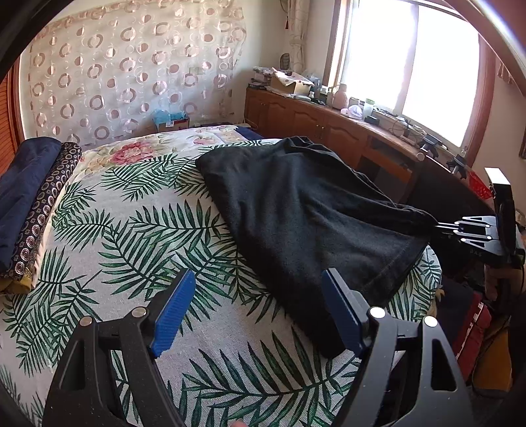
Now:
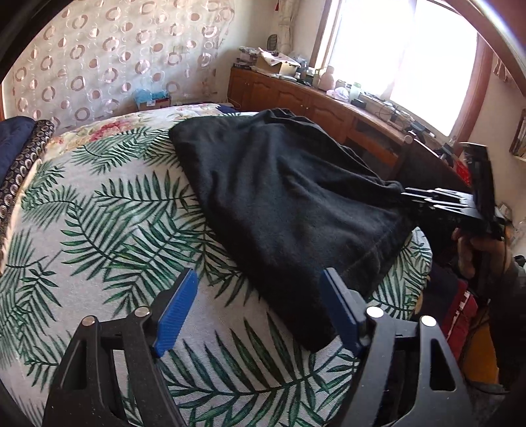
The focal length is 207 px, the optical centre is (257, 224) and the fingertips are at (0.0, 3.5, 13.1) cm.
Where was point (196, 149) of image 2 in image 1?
[224, 181]
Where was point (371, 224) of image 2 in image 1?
[384, 247]
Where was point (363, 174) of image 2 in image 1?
[377, 200]
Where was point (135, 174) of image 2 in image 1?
[168, 202]
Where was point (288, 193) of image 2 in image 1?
[309, 222]
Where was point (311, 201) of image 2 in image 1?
[329, 229]
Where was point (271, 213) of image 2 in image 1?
[294, 241]
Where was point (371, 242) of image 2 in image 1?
[382, 263]
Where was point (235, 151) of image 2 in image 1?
[259, 181]
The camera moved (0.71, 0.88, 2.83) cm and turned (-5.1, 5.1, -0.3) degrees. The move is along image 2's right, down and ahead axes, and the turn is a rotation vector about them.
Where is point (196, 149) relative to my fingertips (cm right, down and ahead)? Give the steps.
Match in image 1: (224, 181)
Lens distortion: too large to triangulate
Estimated depth ≈ 22.7 cm
Right of the camera ≈ -7.3 cm
Down from the camera ≈ -8.9 cm
From the fingertips = (right, down, depth) - fingertips = (-7.3, -8.9, 22.7) - (0.0, 3.5, 13.1) = (-7.3, -12.4, 9.6) cm
Would the fingertips close on that exact spot? no
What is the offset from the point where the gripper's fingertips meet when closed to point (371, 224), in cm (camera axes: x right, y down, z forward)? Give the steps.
Match in image 1: (384, 247)
Lens distortion: too large to triangulate
Estimated depth ≈ 17.6 cm
Right of the camera ≈ 10.8 cm
Down from the camera ≈ 0.0 cm
From the fingertips = (right, down, depth) - fingertips = (10.8, 0.0, 17.6) - (0.0, 3.5, 13.1) = (10.8, -3.5, 4.5) cm
Would the fingertips close on that exact spot? no
